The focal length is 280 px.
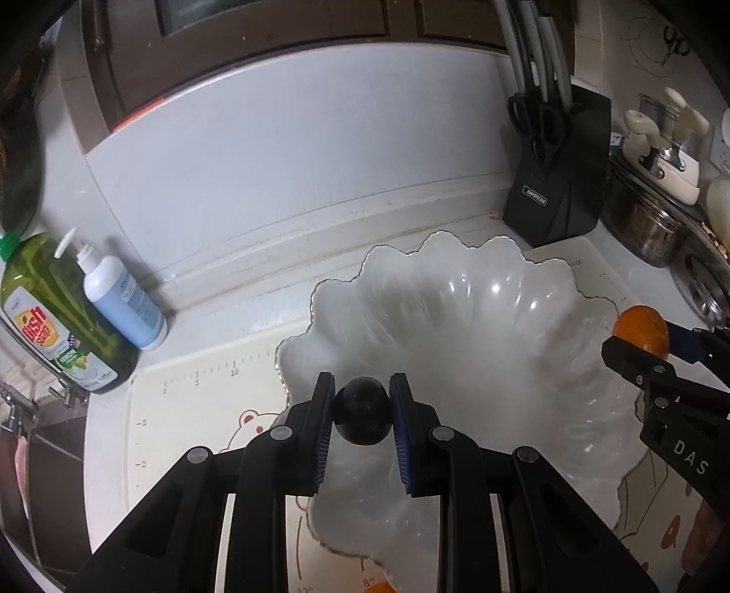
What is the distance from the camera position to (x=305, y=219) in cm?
32.0

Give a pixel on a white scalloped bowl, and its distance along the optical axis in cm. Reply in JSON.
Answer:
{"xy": [479, 329], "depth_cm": 24.6}

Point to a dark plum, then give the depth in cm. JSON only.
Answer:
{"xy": [363, 411], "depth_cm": 10.6}

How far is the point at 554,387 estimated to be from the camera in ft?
0.646

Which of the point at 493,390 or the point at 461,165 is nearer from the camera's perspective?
the point at 493,390

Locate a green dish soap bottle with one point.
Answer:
(50,315)

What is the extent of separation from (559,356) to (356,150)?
0.297 m

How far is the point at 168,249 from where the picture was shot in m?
0.278

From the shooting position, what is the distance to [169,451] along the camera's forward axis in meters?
0.205

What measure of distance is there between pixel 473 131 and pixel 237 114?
0.926 ft

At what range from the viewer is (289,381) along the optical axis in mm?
182

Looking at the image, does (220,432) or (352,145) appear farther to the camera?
(352,145)

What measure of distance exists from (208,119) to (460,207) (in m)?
0.334

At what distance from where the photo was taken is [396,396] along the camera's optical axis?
10.2cm

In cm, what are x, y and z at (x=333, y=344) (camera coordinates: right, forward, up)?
(-2.2, 22.2, -2.8)

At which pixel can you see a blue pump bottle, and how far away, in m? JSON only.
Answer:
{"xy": [121, 301], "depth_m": 0.225}

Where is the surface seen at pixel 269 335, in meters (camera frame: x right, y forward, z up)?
(-0.097, 0.285, -0.028)

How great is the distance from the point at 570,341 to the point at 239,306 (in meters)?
0.358

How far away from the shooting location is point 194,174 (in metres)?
0.232

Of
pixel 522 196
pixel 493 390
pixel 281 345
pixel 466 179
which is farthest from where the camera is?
pixel 466 179

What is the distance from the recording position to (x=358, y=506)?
14.8 cm
